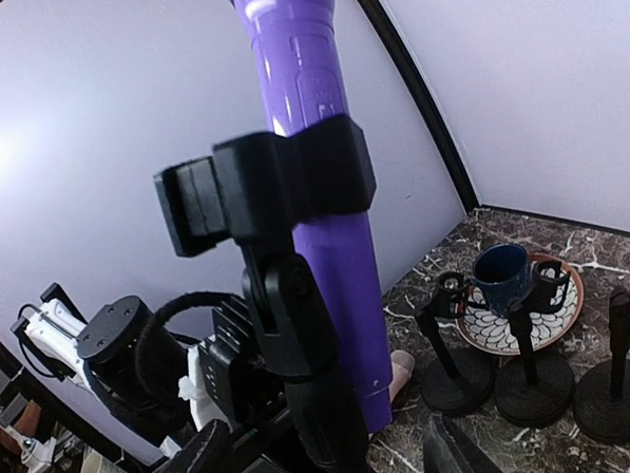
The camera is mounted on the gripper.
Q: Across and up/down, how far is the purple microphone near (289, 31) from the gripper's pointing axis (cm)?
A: 1.3 centimetres to the left; 10.9 centimetres up
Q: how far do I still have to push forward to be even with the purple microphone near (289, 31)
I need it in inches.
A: Approx. 2.4 inches
